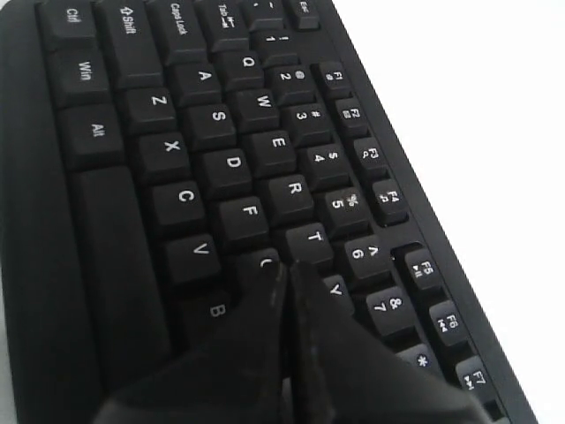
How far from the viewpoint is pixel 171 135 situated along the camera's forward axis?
14.6cm

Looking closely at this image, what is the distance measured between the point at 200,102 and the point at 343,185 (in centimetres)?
6.1

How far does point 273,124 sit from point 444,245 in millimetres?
77

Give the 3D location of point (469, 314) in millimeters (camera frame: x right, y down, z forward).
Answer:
(64, 42, 150)

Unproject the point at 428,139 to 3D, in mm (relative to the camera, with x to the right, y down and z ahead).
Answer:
(72, -27, 214)

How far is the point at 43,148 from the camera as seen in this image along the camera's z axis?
13.6 centimetres

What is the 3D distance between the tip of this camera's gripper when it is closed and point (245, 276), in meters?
0.020

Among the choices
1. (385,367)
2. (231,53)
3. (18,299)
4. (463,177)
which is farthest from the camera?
(463,177)

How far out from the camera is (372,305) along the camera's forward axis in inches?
5.48

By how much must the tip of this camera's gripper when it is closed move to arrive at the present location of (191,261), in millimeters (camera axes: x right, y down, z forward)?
(-29, -14, 10)

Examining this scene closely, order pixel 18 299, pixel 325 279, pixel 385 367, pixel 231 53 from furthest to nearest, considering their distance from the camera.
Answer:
1. pixel 231 53
2. pixel 325 279
3. pixel 18 299
4. pixel 385 367

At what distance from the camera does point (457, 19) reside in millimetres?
262

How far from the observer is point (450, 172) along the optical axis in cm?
20.9

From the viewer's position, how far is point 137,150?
141 millimetres

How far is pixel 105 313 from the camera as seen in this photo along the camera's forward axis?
0.390ft

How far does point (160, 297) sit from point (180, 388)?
71mm

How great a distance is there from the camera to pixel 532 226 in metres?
0.210

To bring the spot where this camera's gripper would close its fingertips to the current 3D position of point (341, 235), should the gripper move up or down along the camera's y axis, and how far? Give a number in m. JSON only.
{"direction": "up", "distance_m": 0.019}

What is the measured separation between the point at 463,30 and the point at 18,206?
0.812 ft

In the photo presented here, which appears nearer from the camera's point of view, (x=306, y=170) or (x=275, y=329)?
(x=275, y=329)

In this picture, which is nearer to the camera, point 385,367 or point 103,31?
point 385,367

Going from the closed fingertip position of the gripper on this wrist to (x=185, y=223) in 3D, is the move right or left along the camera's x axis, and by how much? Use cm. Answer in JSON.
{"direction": "left", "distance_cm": 3.1}

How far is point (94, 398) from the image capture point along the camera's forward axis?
0.111 meters

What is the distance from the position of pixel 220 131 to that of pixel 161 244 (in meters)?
0.045

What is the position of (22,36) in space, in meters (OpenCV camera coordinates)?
(-0.089, -0.054, 0.151)

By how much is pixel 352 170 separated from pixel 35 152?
107mm
